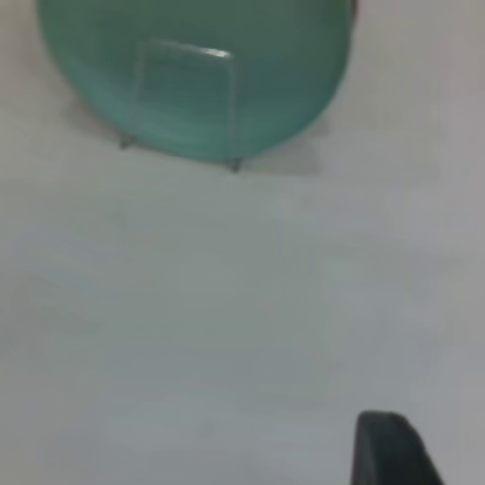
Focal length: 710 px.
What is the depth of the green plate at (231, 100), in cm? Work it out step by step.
True size ≈ 19.1 cm
Opposite edges: (69, 80), (340, 80)
Size in pixels = 340 - 69 = 271 px
Distance from the camera = focal length * true size / size in pixels = 710 * 19.1 / 271 = 50.0 cm
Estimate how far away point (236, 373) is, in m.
0.451
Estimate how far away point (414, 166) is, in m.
0.537
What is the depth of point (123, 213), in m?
0.505
